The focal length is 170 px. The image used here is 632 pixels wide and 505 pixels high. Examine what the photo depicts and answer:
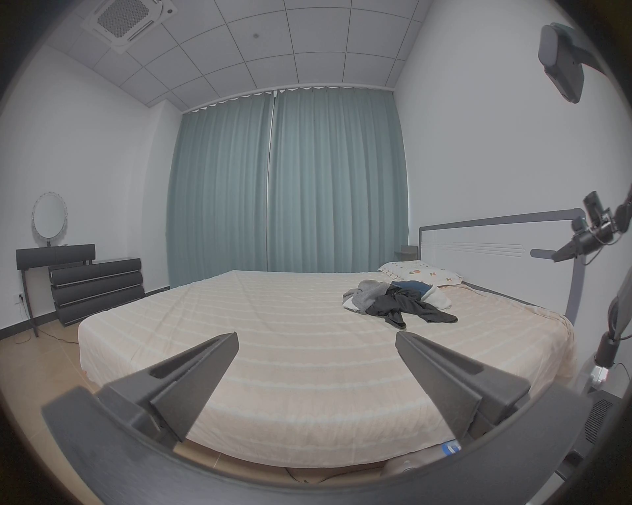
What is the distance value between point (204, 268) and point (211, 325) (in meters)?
1.830

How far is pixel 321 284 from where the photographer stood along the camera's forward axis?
3.942ft

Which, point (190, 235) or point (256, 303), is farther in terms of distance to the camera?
point (190, 235)

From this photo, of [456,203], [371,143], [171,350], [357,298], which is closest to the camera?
[171,350]

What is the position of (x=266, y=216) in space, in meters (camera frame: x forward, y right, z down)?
(1.946, -0.564, -0.414)

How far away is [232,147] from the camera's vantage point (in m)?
1.911

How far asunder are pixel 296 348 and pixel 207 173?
2435 millimetres

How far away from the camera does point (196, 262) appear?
2026mm

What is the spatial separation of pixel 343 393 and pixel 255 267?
1.858 meters

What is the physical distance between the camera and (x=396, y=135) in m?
1.815

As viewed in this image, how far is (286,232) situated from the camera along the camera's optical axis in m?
1.948

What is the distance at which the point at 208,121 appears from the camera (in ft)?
6.244

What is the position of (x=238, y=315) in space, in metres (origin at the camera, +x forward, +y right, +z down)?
(0.661, -0.322, 0.267)

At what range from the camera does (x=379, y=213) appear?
6.245 ft

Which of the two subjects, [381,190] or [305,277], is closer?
[305,277]

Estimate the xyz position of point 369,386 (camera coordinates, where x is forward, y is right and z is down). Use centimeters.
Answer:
(30.3, 11.9, 29.4)

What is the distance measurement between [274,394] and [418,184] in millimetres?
2070

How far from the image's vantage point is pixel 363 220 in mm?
1909

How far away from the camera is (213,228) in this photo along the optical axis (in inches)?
78.12

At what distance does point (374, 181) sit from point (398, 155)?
1.676 feet

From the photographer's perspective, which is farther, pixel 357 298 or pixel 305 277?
pixel 305 277

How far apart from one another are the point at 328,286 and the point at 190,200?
86.57 inches

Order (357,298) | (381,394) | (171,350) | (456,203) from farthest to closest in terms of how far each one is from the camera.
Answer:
(456,203), (357,298), (171,350), (381,394)
